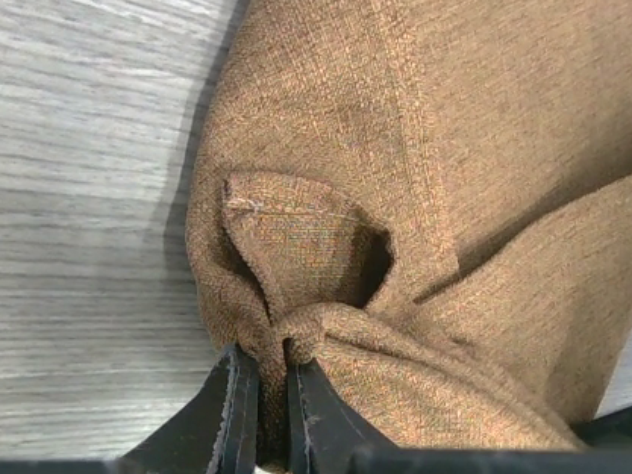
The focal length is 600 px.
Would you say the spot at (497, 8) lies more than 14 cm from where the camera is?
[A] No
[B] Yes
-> [B]
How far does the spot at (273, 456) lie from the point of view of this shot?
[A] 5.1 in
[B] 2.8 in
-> [A]
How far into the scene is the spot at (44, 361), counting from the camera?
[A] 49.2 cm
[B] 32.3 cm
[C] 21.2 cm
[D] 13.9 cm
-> [D]
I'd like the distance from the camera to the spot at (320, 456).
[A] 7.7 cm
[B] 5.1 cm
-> [A]
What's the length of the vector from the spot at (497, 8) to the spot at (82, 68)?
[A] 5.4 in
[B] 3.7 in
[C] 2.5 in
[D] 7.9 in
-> [A]
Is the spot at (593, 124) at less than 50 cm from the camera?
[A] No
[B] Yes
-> [B]
